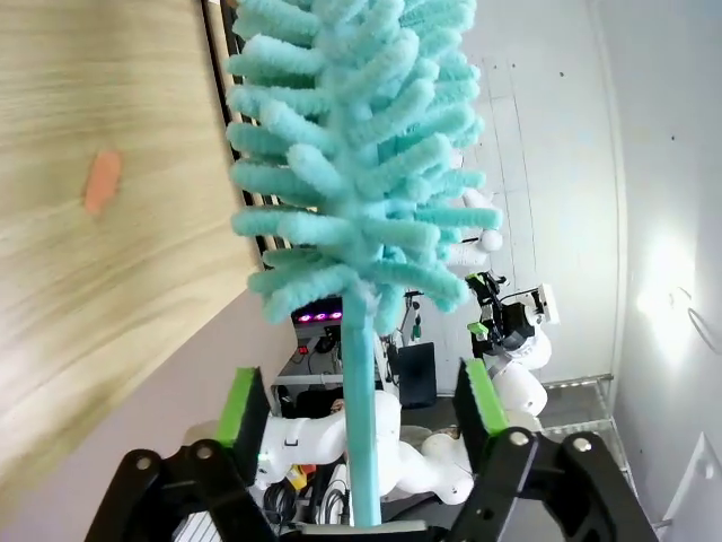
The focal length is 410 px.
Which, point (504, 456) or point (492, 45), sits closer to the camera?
point (504, 456)

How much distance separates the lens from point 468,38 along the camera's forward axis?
2.642m

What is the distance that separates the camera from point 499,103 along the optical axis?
2809 mm

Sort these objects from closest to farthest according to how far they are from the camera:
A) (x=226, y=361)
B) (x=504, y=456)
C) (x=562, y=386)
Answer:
(x=504, y=456)
(x=226, y=361)
(x=562, y=386)

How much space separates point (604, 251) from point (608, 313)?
628mm

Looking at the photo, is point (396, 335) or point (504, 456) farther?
point (396, 335)

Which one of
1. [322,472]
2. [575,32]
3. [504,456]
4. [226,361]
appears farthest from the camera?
[575,32]

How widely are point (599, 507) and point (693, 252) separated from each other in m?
2.702

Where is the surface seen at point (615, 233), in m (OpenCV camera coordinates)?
(2.129, -0.367, 2.967)

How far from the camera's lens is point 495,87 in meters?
2.764

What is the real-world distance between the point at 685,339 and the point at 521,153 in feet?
6.041

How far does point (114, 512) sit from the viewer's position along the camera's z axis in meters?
0.073

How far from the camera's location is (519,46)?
8.458ft

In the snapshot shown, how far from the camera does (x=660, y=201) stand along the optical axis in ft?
7.403

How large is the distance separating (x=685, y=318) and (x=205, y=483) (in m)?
2.913

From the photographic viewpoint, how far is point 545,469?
0.295 feet

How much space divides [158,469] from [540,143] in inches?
130.20

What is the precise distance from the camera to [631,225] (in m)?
2.823

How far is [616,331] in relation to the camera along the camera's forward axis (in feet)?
10.936

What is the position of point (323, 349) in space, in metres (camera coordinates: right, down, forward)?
(-0.287, 0.546, 3.051)

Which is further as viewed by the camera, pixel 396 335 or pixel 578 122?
pixel 578 122

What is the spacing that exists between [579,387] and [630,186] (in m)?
2.037

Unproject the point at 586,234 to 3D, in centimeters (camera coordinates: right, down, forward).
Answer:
(187.1, -35.5, 305.0)
